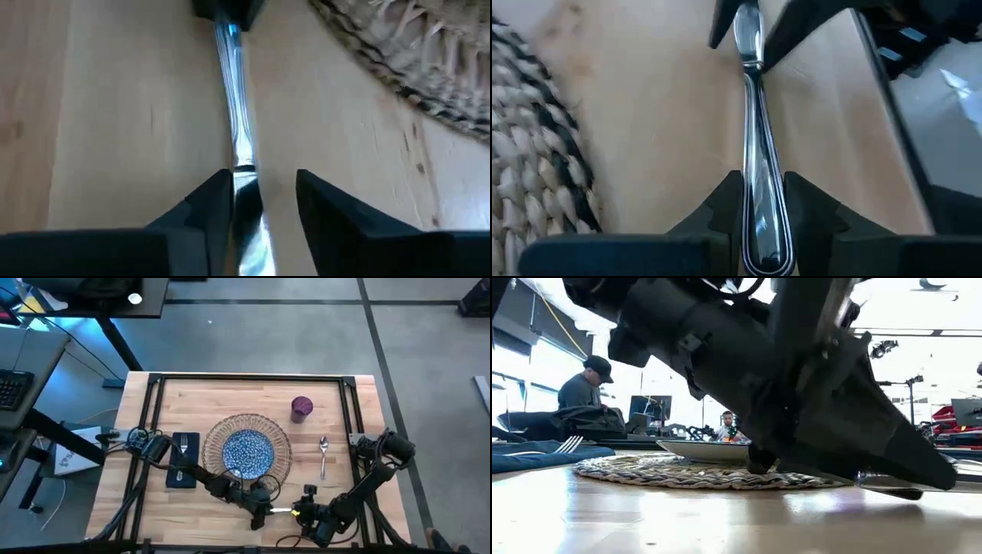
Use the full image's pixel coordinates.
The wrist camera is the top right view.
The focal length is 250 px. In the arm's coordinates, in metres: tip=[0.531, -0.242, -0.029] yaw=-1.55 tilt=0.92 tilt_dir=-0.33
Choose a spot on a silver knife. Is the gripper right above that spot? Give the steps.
Silver knife: at (753, 138)
Spot straight below the gripper: (761, 183)
Offset right in the picture ≈ -0.006 m
Offset up in the picture ≈ 0.018 m
Picture right, in the arm's axes = (cos(yaw), sin(yaw)) = (cos(-1.55), sin(-1.55)) = (0.021, -1.000)
Picture up, in the arm's axes = (-sin(yaw), cos(yaw)) = (1.000, 0.021)
Move = offset right · picture right + offset up · picture up = -0.006 · (0.021, -1.000) + 0.018 · (1.000, 0.021) = (0.018, 0.006) m
New position = tip + move = (0.531, -0.242) + (0.018, 0.006) = (0.549, -0.236) m
Length of the move = √(0.018² + 0.006²) = 0.019 m
Lined up (within 0.02 m)? 0.019 < 0.02, so yes
